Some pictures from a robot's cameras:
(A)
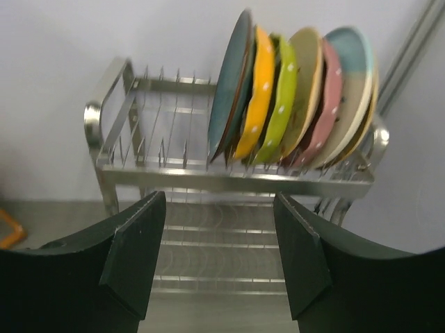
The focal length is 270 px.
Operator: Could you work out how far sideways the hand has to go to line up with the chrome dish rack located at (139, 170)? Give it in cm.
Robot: left: 10
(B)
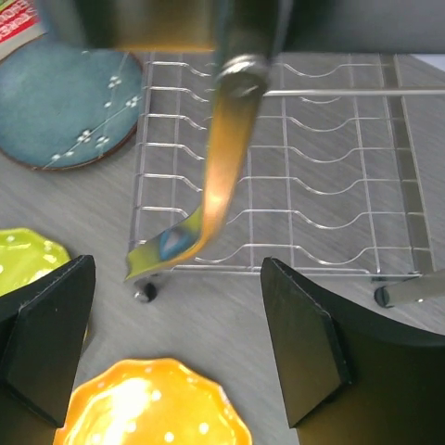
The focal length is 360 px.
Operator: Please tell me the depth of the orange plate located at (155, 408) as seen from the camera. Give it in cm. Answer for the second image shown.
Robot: 35
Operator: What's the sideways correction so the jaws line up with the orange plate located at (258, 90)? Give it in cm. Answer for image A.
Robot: right: 4
